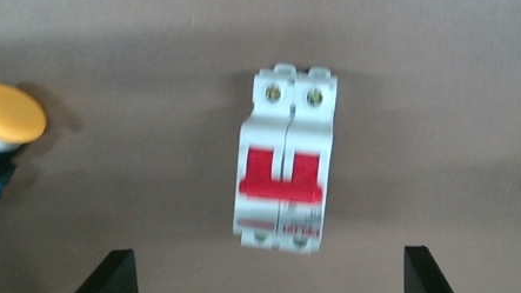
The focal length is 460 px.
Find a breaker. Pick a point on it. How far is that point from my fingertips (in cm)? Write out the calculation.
Where the fingertips would meet: at (270, 255), depth ≈ 16.4 cm
Breaker: at (288, 132), depth ≈ 18.5 cm
Forward = object depth - fingertip depth = 18.5 - 16.4 = 2.1 cm
Right of the fingertips ≈ 0.6 cm
Down from the fingertips ≈ -4.3 cm
Total distance = √(forward² + right² + down²) = √(2.1² + 0.6² + (-4.3)²) = 4.8 cm
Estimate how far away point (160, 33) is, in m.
0.238
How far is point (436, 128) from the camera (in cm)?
23.4
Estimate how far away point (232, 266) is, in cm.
25.5
